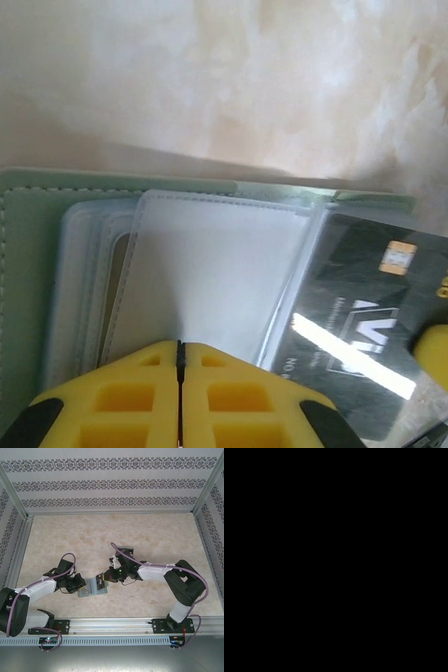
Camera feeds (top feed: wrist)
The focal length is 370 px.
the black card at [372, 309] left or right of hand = right
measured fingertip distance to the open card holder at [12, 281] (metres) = 0.05
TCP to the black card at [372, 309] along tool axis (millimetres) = 30
